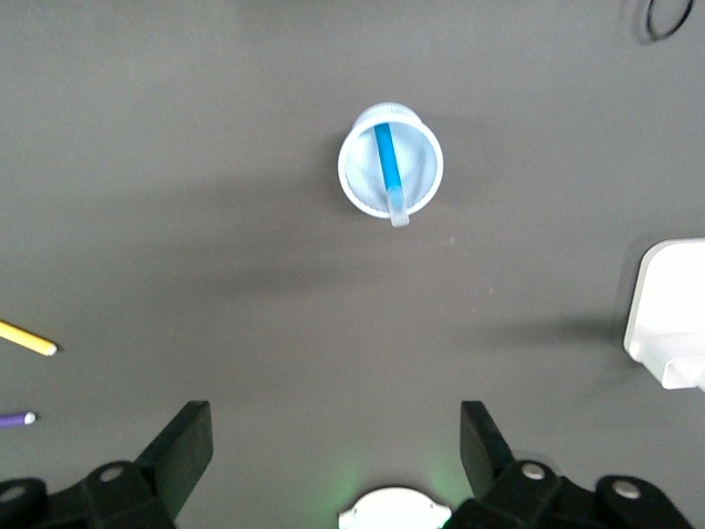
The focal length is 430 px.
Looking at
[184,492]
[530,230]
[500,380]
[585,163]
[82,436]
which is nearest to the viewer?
[184,492]

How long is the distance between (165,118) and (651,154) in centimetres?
52.2

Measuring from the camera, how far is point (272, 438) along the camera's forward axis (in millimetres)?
651

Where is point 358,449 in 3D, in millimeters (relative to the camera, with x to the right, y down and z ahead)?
(5, 283, 658)

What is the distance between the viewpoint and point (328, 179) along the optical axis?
1.557 feet

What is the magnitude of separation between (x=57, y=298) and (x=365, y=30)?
19.68 inches

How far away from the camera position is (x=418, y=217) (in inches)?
19.39

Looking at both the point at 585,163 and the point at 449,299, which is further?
the point at 449,299

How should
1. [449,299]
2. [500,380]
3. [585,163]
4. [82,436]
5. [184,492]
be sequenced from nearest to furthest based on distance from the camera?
[184,492] → [585,163] → [449,299] → [500,380] → [82,436]

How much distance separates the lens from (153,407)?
62.9cm

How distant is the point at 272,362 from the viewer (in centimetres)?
58.7

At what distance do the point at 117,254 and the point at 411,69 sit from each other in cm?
40.4

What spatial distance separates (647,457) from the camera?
65.5cm

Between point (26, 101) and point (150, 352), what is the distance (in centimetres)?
32.9

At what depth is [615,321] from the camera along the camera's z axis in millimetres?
549

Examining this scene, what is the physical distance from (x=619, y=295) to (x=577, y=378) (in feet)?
0.44

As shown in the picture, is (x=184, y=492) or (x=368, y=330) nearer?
(x=184, y=492)

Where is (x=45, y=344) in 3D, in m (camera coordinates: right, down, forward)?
(-0.421, 0.106, 0.574)

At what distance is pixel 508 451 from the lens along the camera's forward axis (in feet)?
0.38

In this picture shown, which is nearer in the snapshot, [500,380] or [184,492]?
[184,492]

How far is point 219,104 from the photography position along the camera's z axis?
17.40 inches

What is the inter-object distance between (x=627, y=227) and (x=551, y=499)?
493 millimetres

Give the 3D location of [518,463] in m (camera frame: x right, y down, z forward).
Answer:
(0.042, 0.050, 0.108)
